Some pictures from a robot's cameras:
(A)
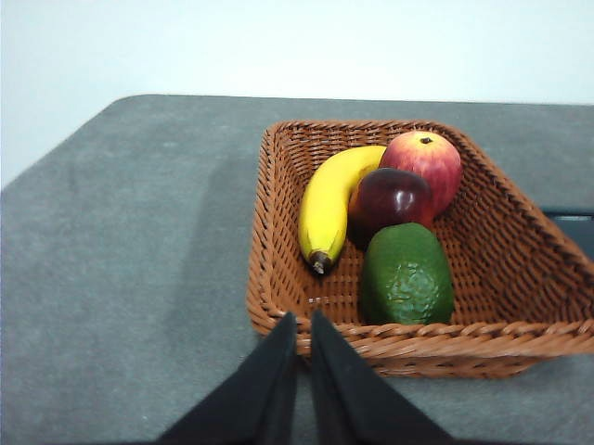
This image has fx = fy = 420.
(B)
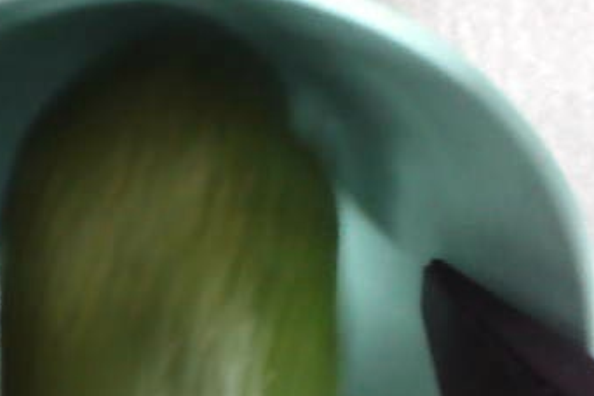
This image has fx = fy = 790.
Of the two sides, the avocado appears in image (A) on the right.
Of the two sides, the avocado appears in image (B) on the left.
